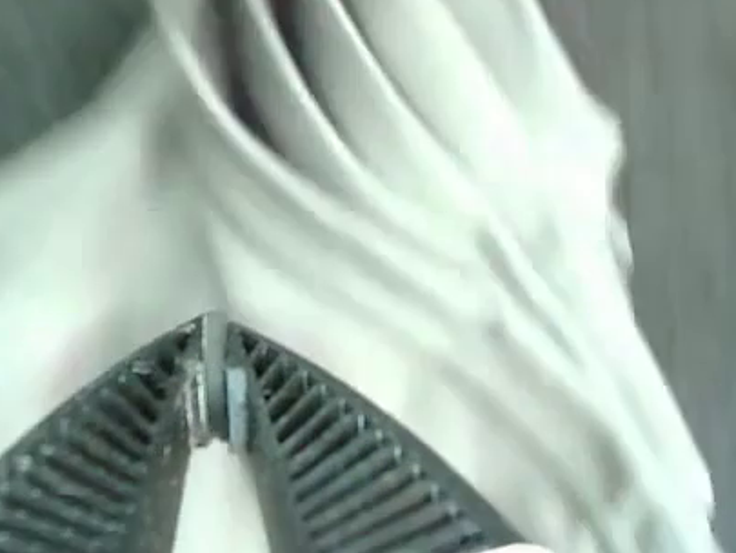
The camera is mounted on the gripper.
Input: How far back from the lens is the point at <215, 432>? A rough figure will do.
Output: Roughly 13 cm
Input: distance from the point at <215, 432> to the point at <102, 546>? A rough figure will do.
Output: Roughly 4 cm
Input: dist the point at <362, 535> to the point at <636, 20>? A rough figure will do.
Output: Roughly 10 cm
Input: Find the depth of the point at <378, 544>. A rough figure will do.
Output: Roughly 9 cm
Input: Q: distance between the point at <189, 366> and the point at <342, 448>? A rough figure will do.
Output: Roughly 3 cm
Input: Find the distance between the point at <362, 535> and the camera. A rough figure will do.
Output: Roughly 9 cm
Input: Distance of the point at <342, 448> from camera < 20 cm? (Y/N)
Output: Y
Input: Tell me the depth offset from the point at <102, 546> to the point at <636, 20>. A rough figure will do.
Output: Roughly 5 cm
